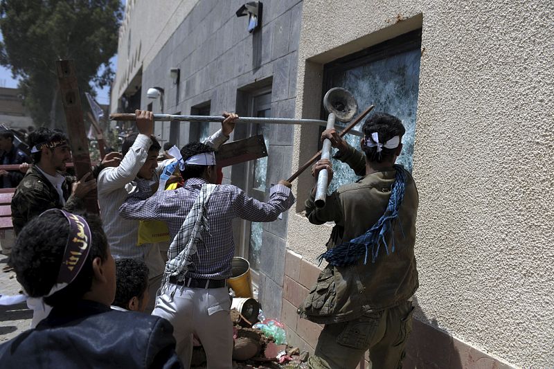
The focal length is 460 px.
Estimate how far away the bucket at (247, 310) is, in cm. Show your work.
Endpoints: (230, 308), (260, 308)
Real size: about 29.1 cm
Apparent size = 260 - 230 = 30 px
Distance = focal length * real size / apparent size = 460 * 29.1 / 30 = 446.2 cm
